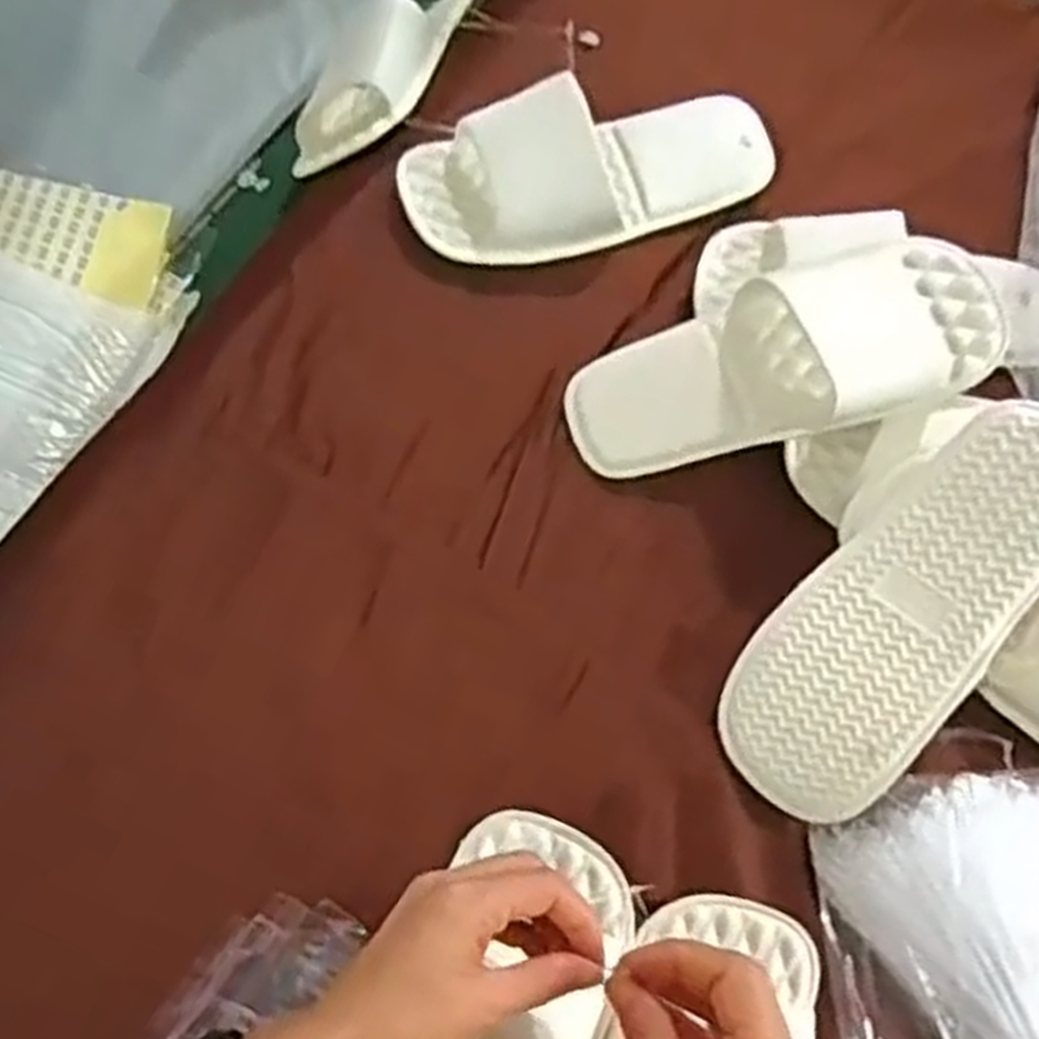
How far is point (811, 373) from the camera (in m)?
0.599
